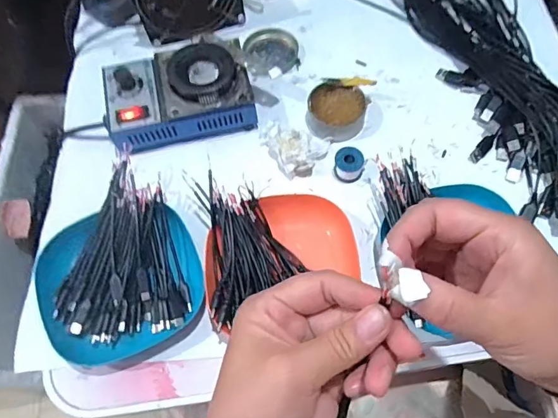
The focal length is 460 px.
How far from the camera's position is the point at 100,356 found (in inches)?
16.51

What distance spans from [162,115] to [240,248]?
0.547ft

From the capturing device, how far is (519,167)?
469 mm

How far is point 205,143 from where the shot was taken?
1.687 feet

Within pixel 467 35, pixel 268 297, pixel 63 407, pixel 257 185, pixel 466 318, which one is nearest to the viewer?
pixel 466 318

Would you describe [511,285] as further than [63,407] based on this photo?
No

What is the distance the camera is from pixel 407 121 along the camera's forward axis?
20.28 inches

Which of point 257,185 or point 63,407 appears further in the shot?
point 257,185

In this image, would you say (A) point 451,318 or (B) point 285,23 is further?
(B) point 285,23

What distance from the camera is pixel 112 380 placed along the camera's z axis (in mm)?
416

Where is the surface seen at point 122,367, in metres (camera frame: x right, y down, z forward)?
(-0.136, 0.140, 0.420)

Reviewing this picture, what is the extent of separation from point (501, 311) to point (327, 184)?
0.984ft

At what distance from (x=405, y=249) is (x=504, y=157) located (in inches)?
12.77

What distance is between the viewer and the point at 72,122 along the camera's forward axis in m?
0.555

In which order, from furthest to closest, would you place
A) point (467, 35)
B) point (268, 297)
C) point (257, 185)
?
1. point (467, 35)
2. point (257, 185)
3. point (268, 297)

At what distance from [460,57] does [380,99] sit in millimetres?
117

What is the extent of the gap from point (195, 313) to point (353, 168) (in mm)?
211

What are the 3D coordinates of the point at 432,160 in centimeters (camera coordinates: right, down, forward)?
(16.9, -5.4, 49.3)

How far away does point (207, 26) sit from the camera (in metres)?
0.566

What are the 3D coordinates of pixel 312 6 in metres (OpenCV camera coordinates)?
(0.044, -0.258, 0.597)

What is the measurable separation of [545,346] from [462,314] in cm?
4.5

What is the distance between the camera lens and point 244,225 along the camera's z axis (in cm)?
43.9

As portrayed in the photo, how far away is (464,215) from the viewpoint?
0.717ft
